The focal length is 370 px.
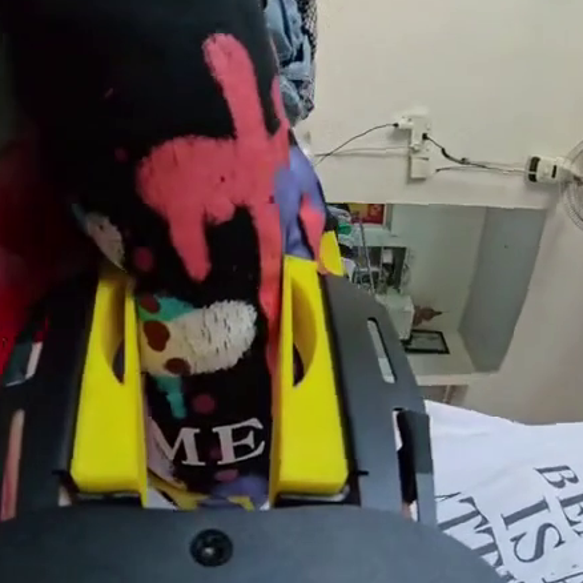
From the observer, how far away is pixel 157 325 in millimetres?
93

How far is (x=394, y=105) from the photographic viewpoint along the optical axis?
1.595 meters

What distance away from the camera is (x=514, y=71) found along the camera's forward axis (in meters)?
1.508

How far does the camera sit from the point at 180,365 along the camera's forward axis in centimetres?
9.8

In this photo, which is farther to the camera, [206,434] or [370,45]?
[370,45]

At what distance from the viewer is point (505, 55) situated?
146.6 cm

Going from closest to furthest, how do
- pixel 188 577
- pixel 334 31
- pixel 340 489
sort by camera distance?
pixel 188 577 → pixel 340 489 → pixel 334 31

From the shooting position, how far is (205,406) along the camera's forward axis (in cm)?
10.3

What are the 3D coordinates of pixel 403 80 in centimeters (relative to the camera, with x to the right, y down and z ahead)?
(55.3, -94.2, 153.2)

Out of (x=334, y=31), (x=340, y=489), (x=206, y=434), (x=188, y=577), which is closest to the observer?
(x=188, y=577)

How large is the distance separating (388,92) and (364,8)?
0.399 m

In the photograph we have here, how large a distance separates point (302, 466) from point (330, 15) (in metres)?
1.826

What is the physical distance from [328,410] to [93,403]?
0.050 metres

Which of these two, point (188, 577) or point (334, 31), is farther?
point (334, 31)

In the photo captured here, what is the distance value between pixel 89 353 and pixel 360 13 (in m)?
1.832

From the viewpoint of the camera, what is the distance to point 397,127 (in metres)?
1.614

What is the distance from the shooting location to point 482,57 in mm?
1472

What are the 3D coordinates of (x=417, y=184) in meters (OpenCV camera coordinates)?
(0.641, -0.516, 1.789)

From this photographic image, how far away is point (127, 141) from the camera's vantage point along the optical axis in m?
0.072

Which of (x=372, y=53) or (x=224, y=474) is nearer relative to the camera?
(x=224, y=474)

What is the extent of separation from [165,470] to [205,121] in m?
0.109

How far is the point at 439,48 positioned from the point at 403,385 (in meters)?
1.889

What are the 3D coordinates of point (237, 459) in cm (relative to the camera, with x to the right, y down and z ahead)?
(-1.6, 5.4, 11.4)
